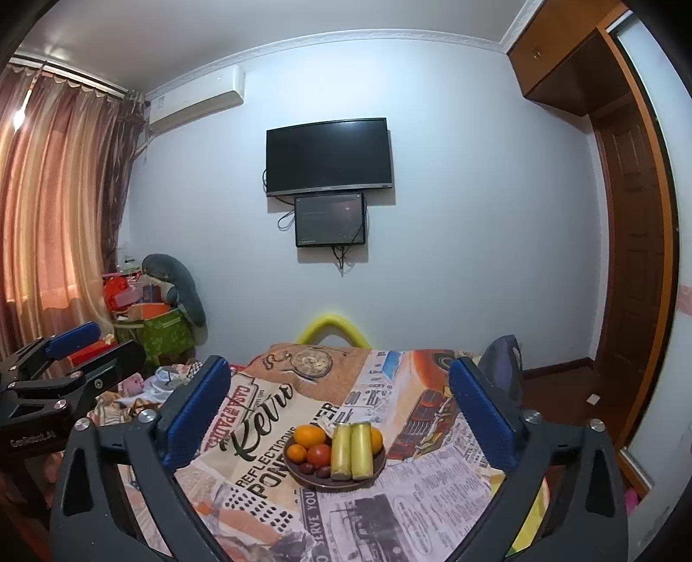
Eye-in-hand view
Input: In terms of depth, which comes first from the camera: the tabletop seen at <432, 488> or the dark plate seen at <381, 465>?
Output: tabletop
Input: In terms of depth, which comes first from the camera: point <180, 259> or point <333, 463>?
Output: point <333, 463>
Input: In terms of depth, which comes first from the camera: point <398, 395> or point <206, 251>?
Output: point <398, 395>
